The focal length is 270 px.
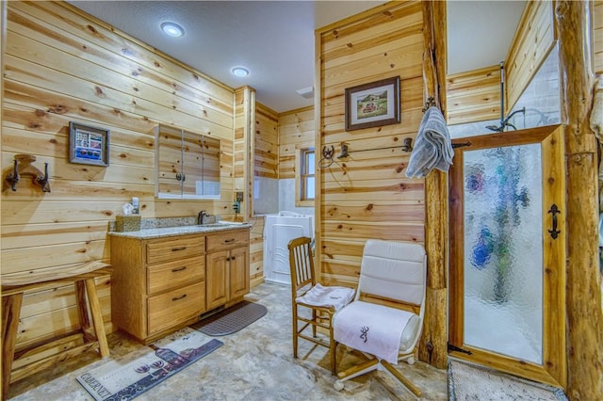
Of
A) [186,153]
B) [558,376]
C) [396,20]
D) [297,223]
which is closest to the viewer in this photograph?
[558,376]

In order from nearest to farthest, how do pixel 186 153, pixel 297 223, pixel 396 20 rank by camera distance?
1. pixel 396 20
2. pixel 186 153
3. pixel 297 223

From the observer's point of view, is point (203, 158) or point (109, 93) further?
point (203, 158)

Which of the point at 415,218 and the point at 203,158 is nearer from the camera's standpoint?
the point at 415,218

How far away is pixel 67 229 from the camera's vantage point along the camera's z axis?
2145mm

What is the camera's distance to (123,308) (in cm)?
232

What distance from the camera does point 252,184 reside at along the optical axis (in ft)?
12.3

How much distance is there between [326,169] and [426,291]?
129 centimetres

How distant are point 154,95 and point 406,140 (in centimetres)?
249

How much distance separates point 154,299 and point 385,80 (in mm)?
2648

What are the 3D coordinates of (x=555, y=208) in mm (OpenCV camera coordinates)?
(1659, 52, 1772)

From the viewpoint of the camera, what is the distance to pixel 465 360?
6.60 feet

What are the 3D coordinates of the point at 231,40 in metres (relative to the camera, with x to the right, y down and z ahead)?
(-0.68, -1.56, 2.64)

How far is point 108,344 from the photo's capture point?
2.27m

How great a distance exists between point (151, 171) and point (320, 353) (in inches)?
91.6

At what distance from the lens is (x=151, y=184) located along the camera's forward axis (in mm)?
2746

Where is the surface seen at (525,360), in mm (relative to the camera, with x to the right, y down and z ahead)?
(1525, 1089, 1850)

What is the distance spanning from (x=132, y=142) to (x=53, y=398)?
6.57ft

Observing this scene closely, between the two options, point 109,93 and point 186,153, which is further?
point 186,153

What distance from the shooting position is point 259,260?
13.3 feet

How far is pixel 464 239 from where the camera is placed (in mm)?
2053

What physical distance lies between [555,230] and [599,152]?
0.53m

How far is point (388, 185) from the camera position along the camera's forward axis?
223 centimetres
